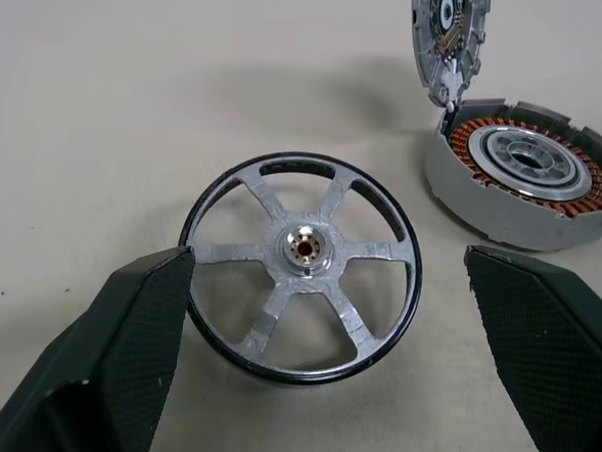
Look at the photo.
[request] What depth would a depth sensor at the camera report for the spoked rotor at pixel <304, 267>?
[reply] 12.9 cm
[request] The spot at pixel <104, 260> vs the spot at pixel <226, 407>, which is nearer the lens?
[reply] The spot at pixel <226, 407>
[request] Work out how far the spot at pixel <189, 278> is from the camera's viewpoint.
[reply] 9.8 cm
[request] How far off is the spot at pixel <299, 362> from whoever took this picture?
[reply] 13.5 cm
[request] Find the distance between the spot at pixel <381, 271> and the camera.
[reply] 16.3 cm
[request] Quick check: how far is the spoked rotor at pixel <304, 267> from the spot at pixel <189, 278>?
[reply] 4.2 cm
